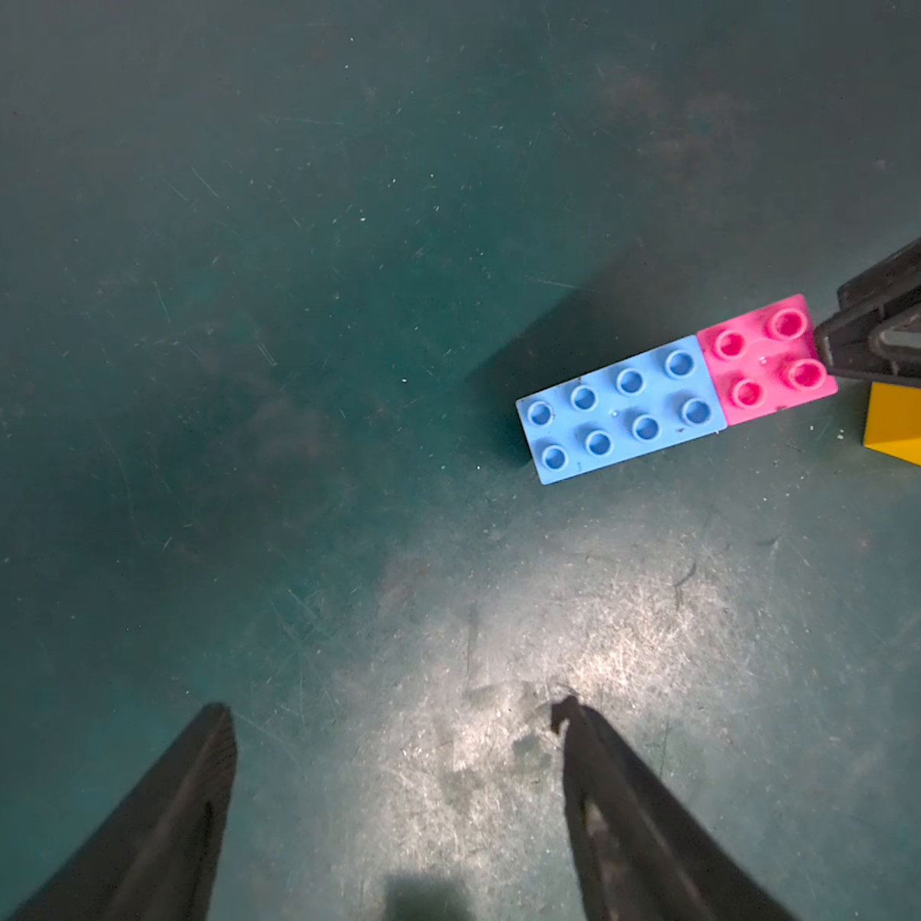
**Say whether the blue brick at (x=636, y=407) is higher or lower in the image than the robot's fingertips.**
higher

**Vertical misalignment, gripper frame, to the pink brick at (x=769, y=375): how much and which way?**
up 3.3 centimetres

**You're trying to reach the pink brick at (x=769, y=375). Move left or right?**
right

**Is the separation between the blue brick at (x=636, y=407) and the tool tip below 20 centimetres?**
yes

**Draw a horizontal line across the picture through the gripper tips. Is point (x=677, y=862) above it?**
no

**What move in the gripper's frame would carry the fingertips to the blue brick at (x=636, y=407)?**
right 7.9 centimetres, up 2.3 centimetres, forward 9.5 centimetres

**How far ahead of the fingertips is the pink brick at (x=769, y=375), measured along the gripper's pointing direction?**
approx. 9.5 centimetres

